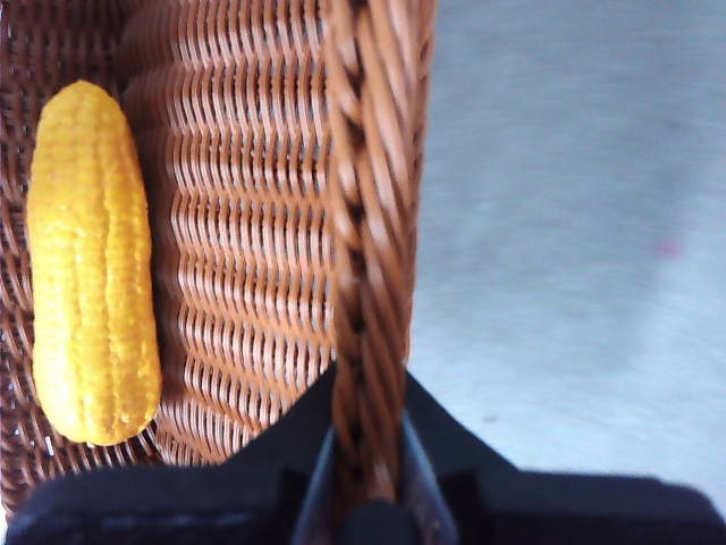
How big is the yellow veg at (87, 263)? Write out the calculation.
Real span ~ 14.1 cm
Edge pixels: (74, 84), (102, 444)
Span in the image = sqrt((102 - 74)**2 + (444 - 84)**2) = 361 px
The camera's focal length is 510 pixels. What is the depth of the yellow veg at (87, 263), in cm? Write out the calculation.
Depth = focal length * real span / span in the image = 510 * 14.1 / 361 = 19.9 cm
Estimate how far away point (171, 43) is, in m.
0.198
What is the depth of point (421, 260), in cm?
29.9
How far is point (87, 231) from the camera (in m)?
0.194
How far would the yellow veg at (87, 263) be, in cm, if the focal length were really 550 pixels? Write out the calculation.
Depth = focal length * real span / span in the image = 550 * 14.1 / 361 = 21.5 cm
